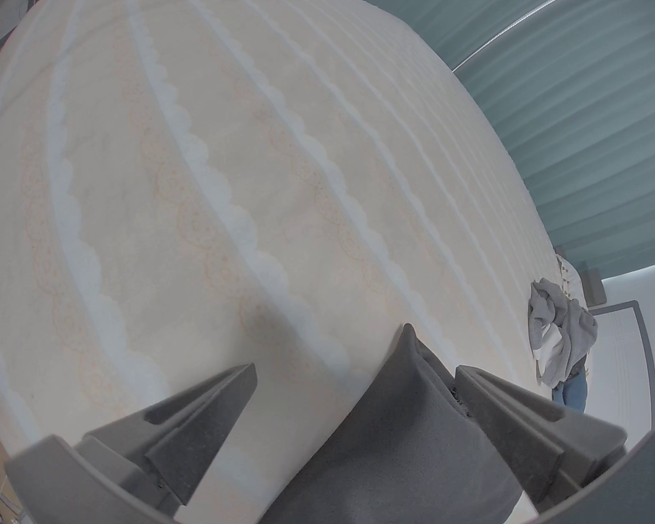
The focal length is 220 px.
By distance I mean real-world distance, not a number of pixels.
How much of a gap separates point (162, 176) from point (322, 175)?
10.1 centimetres

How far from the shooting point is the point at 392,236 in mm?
166

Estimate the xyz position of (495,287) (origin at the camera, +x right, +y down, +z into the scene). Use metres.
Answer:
(0.225, 0.034, 0.242)

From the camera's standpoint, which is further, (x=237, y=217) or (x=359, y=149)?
(x=359, y=149)

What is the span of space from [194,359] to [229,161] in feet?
0.358

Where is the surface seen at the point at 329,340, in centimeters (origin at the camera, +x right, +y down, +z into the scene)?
(0.1, 4.5, 12.0)

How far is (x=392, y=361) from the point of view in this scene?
0.436 feet

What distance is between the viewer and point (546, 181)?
2.856 ft

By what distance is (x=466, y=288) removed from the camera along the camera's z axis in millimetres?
202

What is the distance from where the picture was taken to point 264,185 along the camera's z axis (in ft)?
0.418

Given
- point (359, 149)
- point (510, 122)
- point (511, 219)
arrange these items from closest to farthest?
point (359, 149) → point (511, 219) → point (510, 122)

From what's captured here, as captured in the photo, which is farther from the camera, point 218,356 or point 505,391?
point 218,356

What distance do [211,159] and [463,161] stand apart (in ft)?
1.231

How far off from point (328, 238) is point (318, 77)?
6.98 inches

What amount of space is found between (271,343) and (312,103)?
0.191 meters

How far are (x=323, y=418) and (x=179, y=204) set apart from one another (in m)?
0.137

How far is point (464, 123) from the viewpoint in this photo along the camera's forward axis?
1.377ft

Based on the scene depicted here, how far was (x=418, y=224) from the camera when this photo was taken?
0.618ft

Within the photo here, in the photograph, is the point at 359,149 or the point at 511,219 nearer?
the point at 359,149

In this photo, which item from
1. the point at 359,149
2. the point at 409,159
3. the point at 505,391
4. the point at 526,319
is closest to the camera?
the point at 505,391

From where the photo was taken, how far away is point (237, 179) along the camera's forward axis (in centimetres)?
12.0

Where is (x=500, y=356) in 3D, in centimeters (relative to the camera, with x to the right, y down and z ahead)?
(21.5, 12.1, 21.0)

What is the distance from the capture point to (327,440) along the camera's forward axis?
4.00 inches
